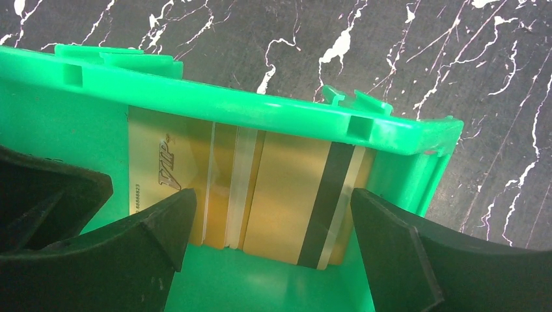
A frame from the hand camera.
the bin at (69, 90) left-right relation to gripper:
left
